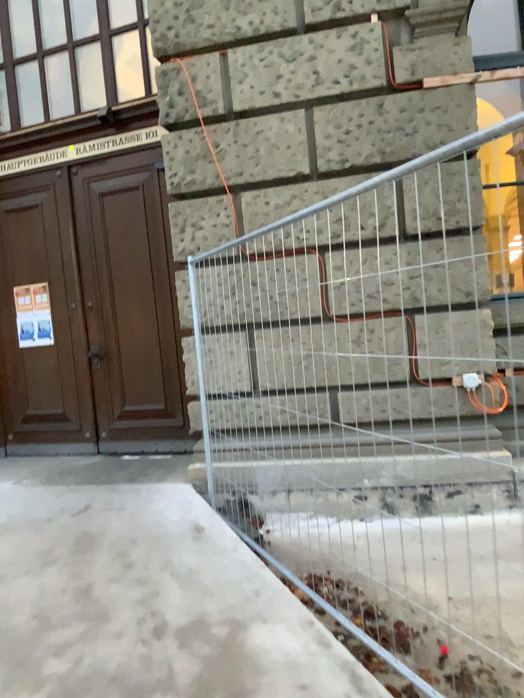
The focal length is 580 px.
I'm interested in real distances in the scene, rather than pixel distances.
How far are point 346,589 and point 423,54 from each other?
11.3ft

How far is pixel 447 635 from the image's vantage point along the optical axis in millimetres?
2025

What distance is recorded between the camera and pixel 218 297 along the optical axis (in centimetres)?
349

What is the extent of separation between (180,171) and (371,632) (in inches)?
129

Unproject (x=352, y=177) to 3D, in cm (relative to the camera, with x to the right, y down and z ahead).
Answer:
(64, -115, 405)

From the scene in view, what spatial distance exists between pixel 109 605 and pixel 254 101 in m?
3.37

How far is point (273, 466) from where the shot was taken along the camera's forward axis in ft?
10.8

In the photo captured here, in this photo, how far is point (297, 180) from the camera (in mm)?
4137

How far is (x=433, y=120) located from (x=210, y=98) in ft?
5.25

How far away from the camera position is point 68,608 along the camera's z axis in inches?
107

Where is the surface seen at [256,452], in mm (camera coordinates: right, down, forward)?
(-25, 641, 3336)

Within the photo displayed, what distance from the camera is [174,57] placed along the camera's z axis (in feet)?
13.9

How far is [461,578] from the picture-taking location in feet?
9.78

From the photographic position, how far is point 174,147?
432 centimetres

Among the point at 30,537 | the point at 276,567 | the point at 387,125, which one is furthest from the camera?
the point at 387,125

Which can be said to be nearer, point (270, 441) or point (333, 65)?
point (270, 441)

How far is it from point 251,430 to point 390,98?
2.47 meters

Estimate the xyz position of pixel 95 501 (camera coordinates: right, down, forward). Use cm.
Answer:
(-119, 116, 418)

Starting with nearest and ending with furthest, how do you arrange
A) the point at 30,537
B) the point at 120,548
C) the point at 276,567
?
the point at 276,567
the point at 120,548
the point at 30,537

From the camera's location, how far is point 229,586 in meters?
2.82

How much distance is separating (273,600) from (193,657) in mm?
501

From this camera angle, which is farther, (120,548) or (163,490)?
(163,490)
